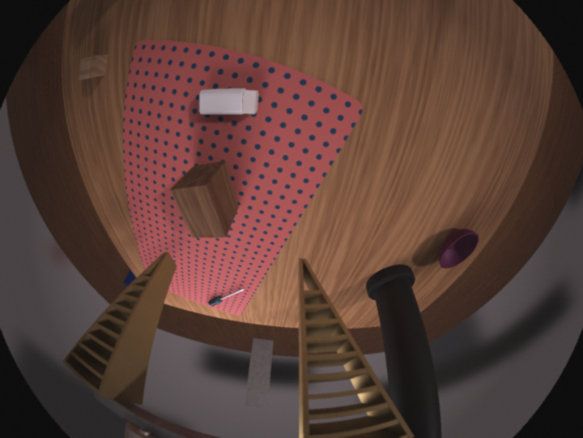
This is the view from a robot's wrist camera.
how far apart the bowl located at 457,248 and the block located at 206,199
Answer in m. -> 0.371 m.
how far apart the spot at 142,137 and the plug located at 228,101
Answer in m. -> 0.121 m.
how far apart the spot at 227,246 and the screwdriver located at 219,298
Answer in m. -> 0.163 m.
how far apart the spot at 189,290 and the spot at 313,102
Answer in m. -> 0.416 m.
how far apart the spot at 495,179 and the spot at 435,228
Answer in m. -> 0.131 m.
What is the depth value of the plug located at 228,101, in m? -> 0.132 m.
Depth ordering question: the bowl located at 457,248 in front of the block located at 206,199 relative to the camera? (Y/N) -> N.
